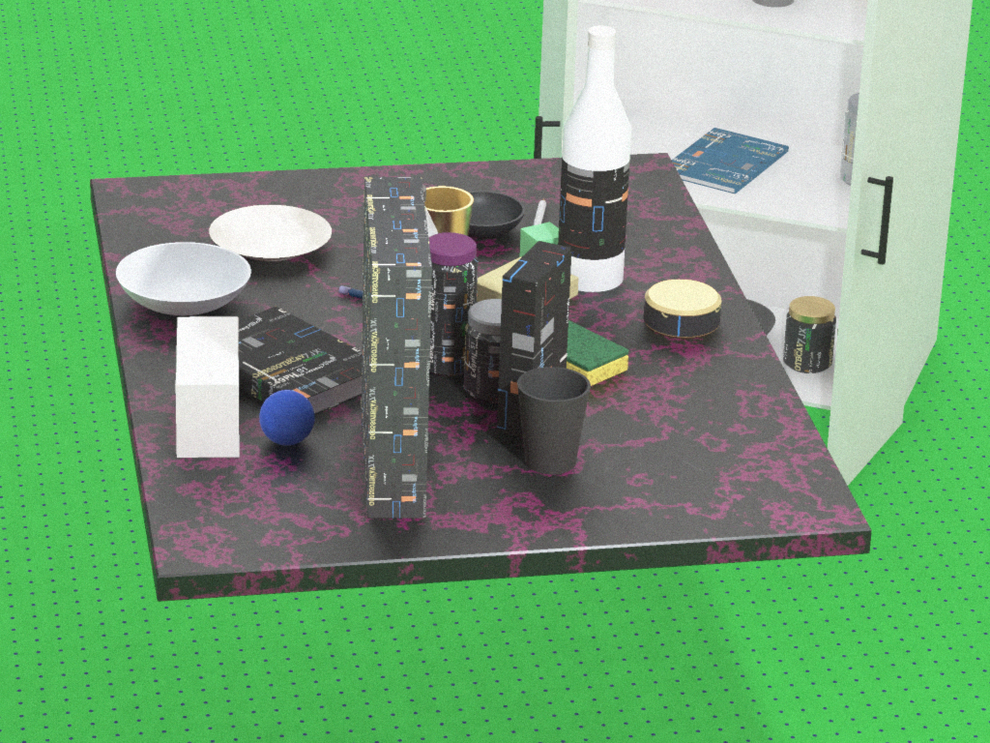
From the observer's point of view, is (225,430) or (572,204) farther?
(572,204)

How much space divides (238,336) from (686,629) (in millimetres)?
1204

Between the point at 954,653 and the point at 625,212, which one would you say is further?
the point at 954,653

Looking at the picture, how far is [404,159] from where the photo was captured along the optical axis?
5.76m

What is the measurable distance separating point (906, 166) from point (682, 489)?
56.74 inches

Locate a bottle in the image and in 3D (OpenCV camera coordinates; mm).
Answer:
(596, 172), at (112, -220, 3659)

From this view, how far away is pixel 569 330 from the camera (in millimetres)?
3587

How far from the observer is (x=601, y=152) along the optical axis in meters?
3.65

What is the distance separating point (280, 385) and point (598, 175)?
0.46m

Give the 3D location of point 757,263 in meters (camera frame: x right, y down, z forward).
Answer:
(0.418, -0.172, 5.255)

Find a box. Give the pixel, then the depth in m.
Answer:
(395, 346), 3.181 m

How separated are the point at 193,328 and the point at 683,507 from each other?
548 millimetres

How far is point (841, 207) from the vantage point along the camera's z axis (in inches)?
193.59

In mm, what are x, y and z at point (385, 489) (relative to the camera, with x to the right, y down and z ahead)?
(-108, 116, 3254)

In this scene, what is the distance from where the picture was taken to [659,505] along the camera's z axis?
130.34 inches

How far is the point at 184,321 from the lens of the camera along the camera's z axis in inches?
135.66

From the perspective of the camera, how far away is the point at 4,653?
14.212ft

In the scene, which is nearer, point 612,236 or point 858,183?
point 612,236

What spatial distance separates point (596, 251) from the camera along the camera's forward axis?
145.83 inches
